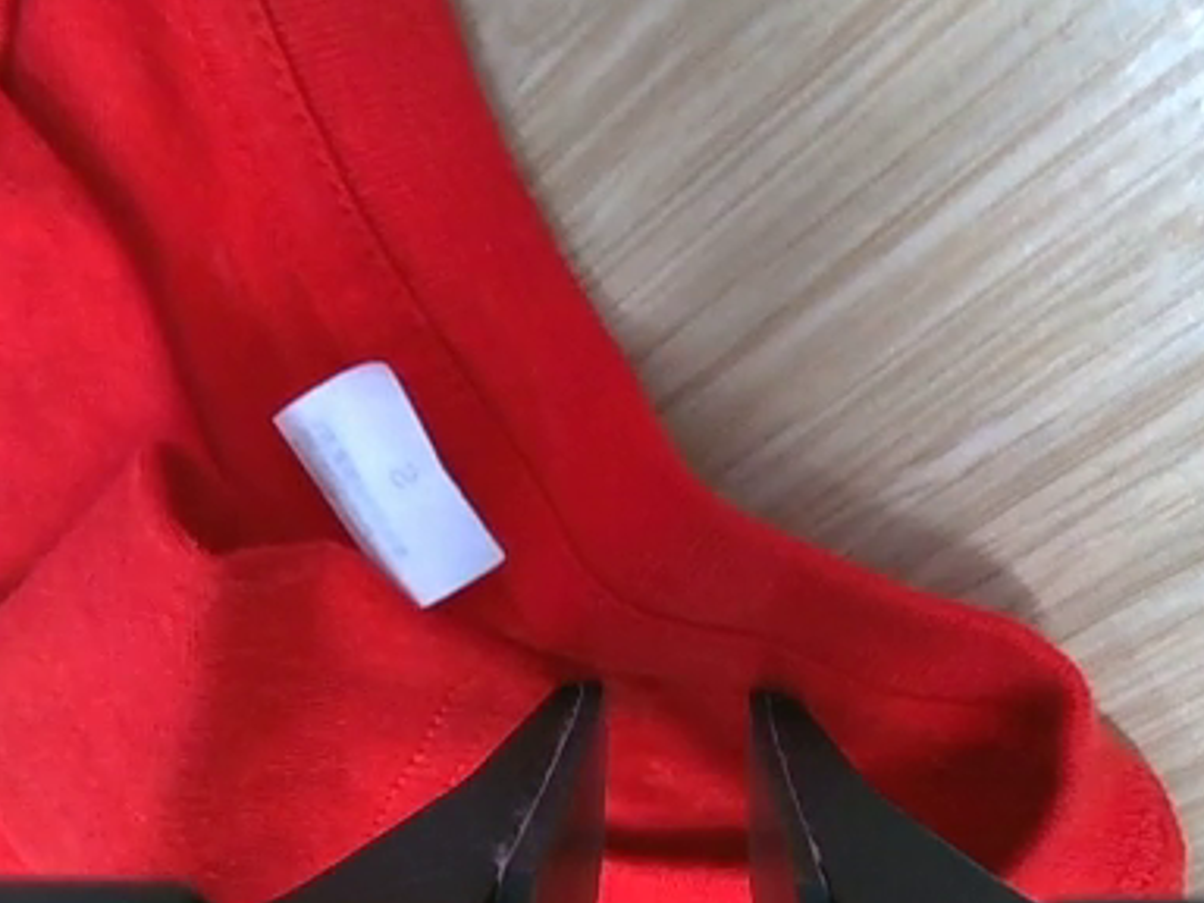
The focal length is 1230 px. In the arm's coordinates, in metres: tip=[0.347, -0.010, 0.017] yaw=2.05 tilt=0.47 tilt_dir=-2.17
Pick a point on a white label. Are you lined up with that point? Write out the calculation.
White label: at (355, 434)
Spot straight below the gripper: (668, 720)
Error right in the picture: about -0.031 m
Error up in the picture: about 0.038 m
Picture right, in the arm's axes = (cos(yaw), sin(yaw)) = (cos(2.05), sin(2.05)) = (-0.461, 0.887)
Picture up, in the arm's axes = (-sin(yaw), cos(yaw)) = (-0.887, -0.461)
Move = error right * picture right + error up * picture up = -0.031 * (-0.461, 0.887) + 0.038 * (-0.887, -0.461) = (-0.019, -0.045) m
New position = tip + move = (0.347, -0.010) + (-0.019, -0.045) = (0.328, -0.055) m
Distance to move = sqrt((-0.019)^2 + (-0.045)^2) = 0.049 m
Lined up (within 0.02 m)? 0.049 >= 0.02, so no
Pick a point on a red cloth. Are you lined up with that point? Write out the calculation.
Red cloth: at (92, 136)
Spot straight below the gripper: (668, 720)
Error right in the picture: about -0.061 m
Error up in the picture: about 0.067 m
Picture right, in the arm's axes = (cos(yaw), sin(yaw)) = (cos(2.05), sin(2.05)) = (-0.461, 0.887)
Picture up, in the arm's axes = (-sin(yaw), cos(yaw)) = (-0.887, -0.461)
Move = error right * picture right + error up * picture up = -0.061 * (-0.461, 0.887) + 0.067 * (-0.887, -0.461) = (-0.031, -0.085) m
New position = tip + move = (0.347, -0.010) + (-0.031, -0.085) = (0.316, -0.095) m
Distance to move = sqrt((-0.031)^2 + (-0.085)^2) = 0.090 m
Lined up (within 0.02 m)? 0.090 >= 0.02, so no
